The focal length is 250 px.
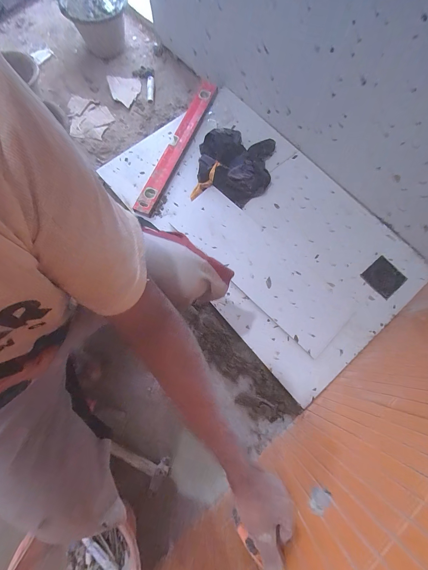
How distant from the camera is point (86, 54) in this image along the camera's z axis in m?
1.12

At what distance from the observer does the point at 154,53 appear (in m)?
1.13

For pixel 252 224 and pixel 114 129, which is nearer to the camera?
pixel 252 224

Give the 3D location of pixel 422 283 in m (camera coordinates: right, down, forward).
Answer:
(0.641, -0.005, 0.773)

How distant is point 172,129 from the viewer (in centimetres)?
93.4

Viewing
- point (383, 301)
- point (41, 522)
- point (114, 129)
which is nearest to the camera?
point (41, 522)

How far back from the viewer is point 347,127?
728mm

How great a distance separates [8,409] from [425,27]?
1024mm

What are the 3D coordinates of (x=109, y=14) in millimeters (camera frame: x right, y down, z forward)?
(-412, -1073, 997)

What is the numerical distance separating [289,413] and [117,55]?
1519 mm

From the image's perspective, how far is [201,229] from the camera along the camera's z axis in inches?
31.49

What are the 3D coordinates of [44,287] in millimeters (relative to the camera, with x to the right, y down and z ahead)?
(-139, 2, 207)

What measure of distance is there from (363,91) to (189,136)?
54.6 cm

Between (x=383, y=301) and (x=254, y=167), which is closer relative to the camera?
(x=383, y=301)

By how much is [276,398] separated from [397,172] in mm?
707

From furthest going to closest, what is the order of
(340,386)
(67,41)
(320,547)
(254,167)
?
(67,41) → (254,167) → (340,386) → (320,547)

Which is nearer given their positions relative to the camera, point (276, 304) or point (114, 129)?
point (276, 304)

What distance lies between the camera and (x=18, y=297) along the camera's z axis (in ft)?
0.63

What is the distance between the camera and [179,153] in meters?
0.87

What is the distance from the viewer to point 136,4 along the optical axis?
112.3 centimetres

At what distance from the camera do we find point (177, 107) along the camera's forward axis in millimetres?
1069

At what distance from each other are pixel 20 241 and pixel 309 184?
0.88 m

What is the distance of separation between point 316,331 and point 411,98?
2.025 ft
